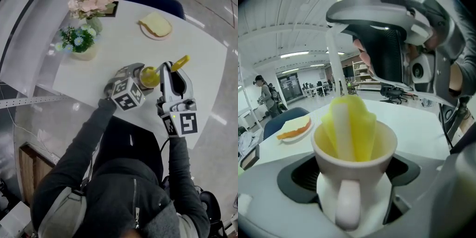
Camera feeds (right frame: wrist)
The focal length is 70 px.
When point (327,97) and point (310,103) are compared by camera distance, the farther is point (327,97).
When point (311,68) and point (306,106) are compared by camera distance, the farther is point (311,68).
When point (378,94) and point (301,81) are compared by camera distance, the farther is point (301,81).
The distance of point (309,58) from point (311,68) is about 135 centimetres.
In this image, the depth of point (309,58) is roughly 318 centimetres.
The estimated distance from point (378,94) to point (301,81) is 592 centimetres.
